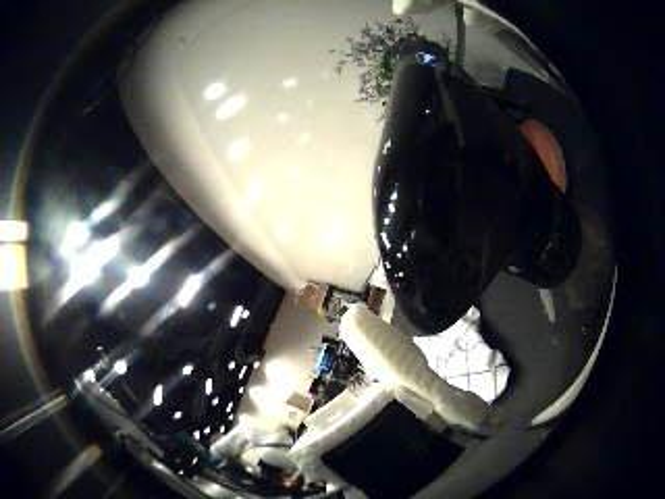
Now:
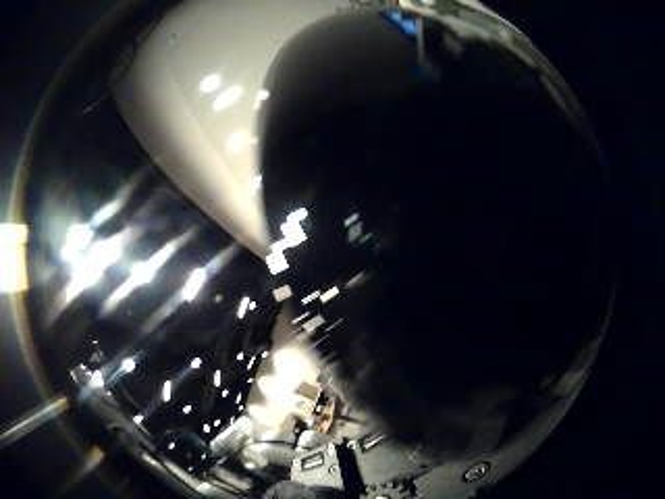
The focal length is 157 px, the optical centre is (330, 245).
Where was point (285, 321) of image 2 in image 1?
[278, 331]
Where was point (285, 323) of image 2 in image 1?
[278, 333]
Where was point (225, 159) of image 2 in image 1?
[227, 170]
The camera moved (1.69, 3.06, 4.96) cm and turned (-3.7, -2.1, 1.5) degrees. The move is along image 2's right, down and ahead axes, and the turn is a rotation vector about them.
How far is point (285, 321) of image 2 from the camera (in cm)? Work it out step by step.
Same point in image 1: (278, 331)
Lens distortion: too large to triangulate
Depth ≈ 535.6 cm
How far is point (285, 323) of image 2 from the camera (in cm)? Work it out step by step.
Same point in image 1: (278, 333)
Lens distortion: too large to triangulate
Depth ≈ 532.9 cm
